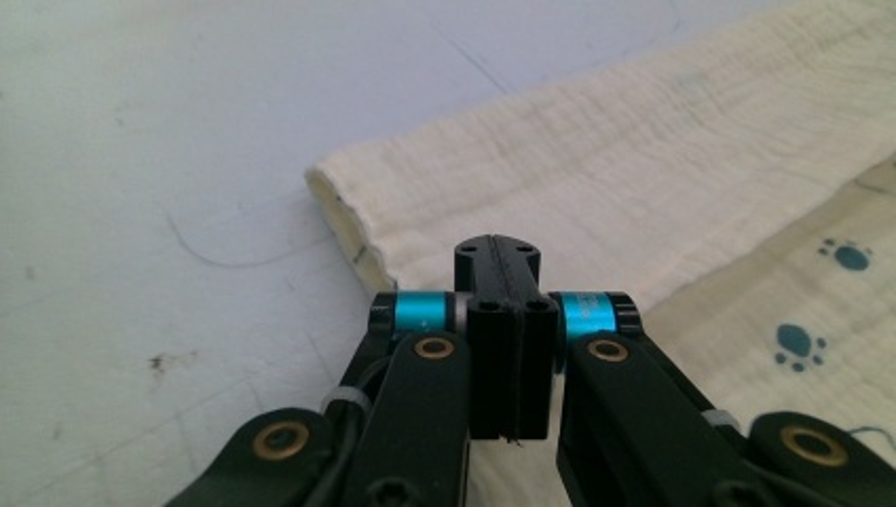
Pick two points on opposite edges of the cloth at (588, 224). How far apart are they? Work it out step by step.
Real size ≈ 21.0 cm
Edge pixels: (332, 224), (886, 224)
Size in pixels = 886 - 332 = 554 px
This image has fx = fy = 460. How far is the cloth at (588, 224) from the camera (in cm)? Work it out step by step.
Depth = focal length * real size / size in pixels = 460 * 21.0 / 554 = 17.4 cm
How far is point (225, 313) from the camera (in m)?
0.14
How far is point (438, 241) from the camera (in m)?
0.15
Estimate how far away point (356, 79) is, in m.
0.21
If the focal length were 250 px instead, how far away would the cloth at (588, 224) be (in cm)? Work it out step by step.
Depth = focal length * real size / size in pixels = 250 * 21.0 / 554 = 9.5 cm
